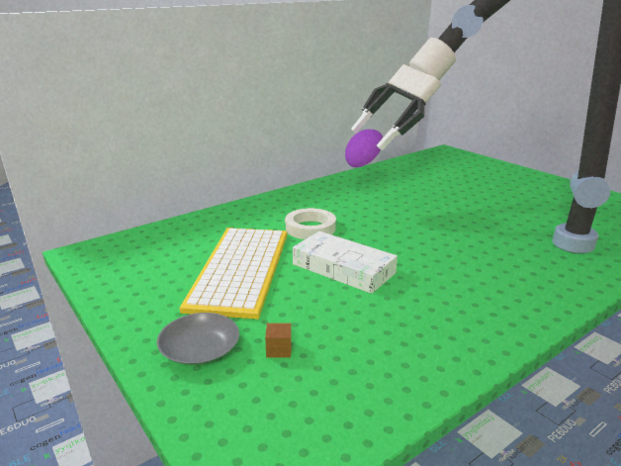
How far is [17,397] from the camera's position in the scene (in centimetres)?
175.6

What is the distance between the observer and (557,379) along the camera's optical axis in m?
1.883

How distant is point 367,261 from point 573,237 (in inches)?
16.45

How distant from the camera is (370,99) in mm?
1098

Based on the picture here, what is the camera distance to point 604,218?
1146mm

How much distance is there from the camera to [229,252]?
0.953 metres

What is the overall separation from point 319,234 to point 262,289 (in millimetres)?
192

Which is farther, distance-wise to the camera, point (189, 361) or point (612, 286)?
point (612, 286)

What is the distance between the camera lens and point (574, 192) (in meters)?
0.960

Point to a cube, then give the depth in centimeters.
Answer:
(278, 340), 69.2 centimeters

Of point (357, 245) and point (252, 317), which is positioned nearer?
point (252, 317)

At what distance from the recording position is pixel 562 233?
99.8 centimetres

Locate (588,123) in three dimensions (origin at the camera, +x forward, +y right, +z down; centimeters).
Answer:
(91.6, 49.1, -19.3)

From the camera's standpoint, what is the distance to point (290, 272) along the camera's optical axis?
921mm

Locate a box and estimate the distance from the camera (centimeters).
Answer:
(345,261), 88.3 centimeters

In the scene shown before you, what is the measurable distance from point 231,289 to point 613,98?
0.725m

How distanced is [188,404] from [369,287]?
0.369 metres

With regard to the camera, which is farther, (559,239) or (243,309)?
(559,239)

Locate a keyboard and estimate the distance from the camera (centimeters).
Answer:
(236,274), 88.0 centimeters

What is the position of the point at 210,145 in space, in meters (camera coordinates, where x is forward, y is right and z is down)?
(1.281, -0.258, -0.222)
